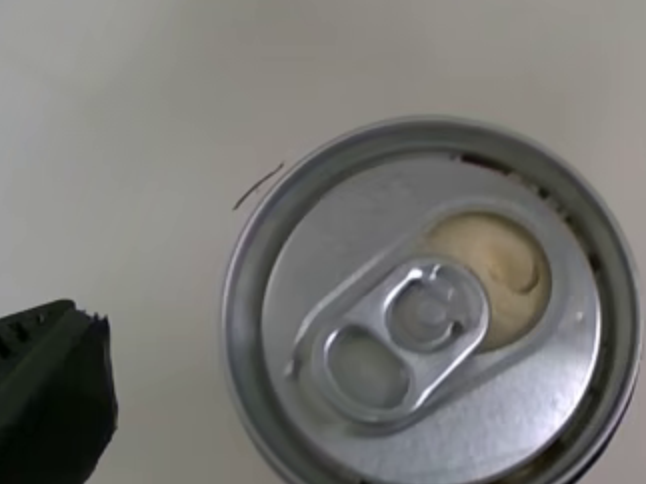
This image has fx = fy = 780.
lens-to-surface at (x=21, y=101) distance: 0.30 m.
depth reading for the surface at (x=7, y=221): 0.29 m.
larger camera distance the surface at (x=5, y=75) or the surface at (x=41, y=433): The surface at (x=5, y=75).
Euclidean distance the surface at (x=21, y=101) to the surface at (x=253, y=471): 0.16 m.
the surface at (x=253, y=471) z-depth: 0.25 m.
depth to the surface at (x=645, y=397): 0.23 m.
lens-to-surface at (x=633, y=201) distance: 0.25 m.
Euclidean the surface at (x=645, y=397)–the surface at (x=41, y=433): 0.19 m.
